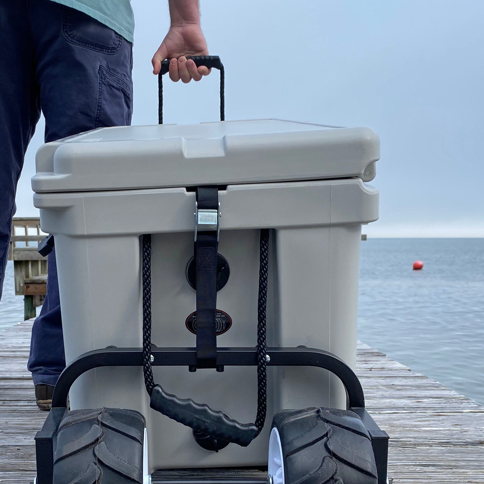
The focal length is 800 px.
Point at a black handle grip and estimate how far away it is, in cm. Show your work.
Pixel: (202, 417)
Edge pixels: (152, 397), (253, 439)
Span in the image = sqrt((253 - 152)**2 + (439 - 397)**2) = 109 px
Actual span ~ 14.1 cm
Distance = focal length * actual span / span in the image = 800 * 14.1 / 109 = 103.5 cm
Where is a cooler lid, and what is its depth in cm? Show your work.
Pixel: (205, 155)
Edge pixels: (37, 163), (378, 147)
Span in the image = sqrt((378 - 37)**2 + (163 - 147)**2) = 341 px
Actual span ~ 43.6 cm
Distance = focal length * actual span / span in the image = 800 * 43.6 / 341 = 102.3 cm
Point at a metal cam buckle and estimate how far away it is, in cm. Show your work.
Pixel: (206, 221)
Edge pixels: (196, 200), (217, 240)
Span in the image = sqrt((217 - 196)**2 + (240 - 200)**2) = 45 px
Actual span ~ 5.7 cm
Distance = focal length * actual span / span in the image = 800 * 5.7 / 45 = 101.3 cm
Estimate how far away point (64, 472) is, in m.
0.954
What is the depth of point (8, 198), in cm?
157.7
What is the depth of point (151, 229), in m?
1.034
